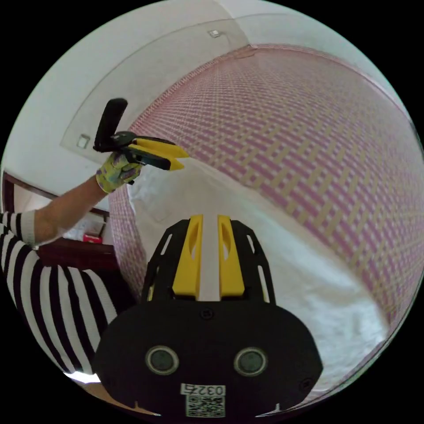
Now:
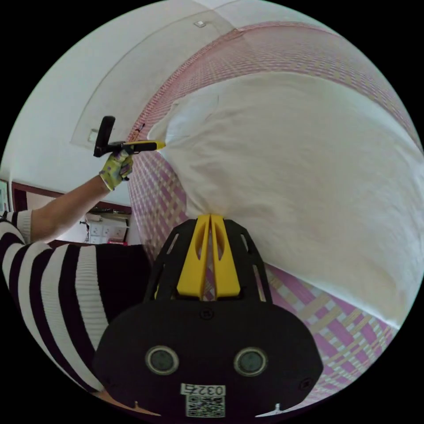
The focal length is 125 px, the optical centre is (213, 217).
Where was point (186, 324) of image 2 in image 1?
on the gripper
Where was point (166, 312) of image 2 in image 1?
on the gripper
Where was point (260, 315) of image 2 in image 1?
on the gripper
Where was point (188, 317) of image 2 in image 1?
on the gripper
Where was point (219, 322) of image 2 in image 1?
on the gripper
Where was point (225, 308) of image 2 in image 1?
on the gripper
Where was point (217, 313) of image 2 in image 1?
on the gripper
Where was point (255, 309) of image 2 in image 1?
on the gripper
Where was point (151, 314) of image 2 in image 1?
on the gripper
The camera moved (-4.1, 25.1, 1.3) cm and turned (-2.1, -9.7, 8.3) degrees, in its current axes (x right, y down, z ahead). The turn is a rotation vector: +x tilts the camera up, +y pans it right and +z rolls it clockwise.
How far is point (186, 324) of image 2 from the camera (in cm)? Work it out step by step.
Match in image 1: it moves with the camera, so can't triangulate
Depth by eye ≈ 3.9 cm
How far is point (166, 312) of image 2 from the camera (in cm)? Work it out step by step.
Match in image 1: it moves with the camera, so can't triangulate
Depth by eye ≈ 4.3 cm
